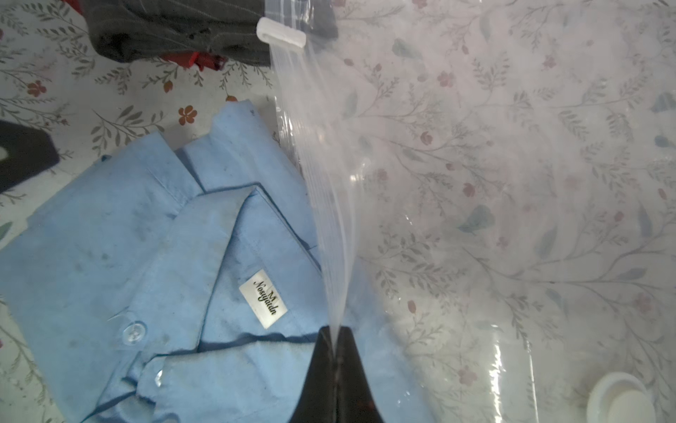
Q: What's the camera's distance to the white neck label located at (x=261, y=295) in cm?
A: 15.6 cm
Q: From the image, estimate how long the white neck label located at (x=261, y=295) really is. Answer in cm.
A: 3.1 cm
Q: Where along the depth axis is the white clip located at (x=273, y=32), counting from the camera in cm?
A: 17.3 cm
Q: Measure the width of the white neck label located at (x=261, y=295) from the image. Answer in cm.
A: 1.9 cm
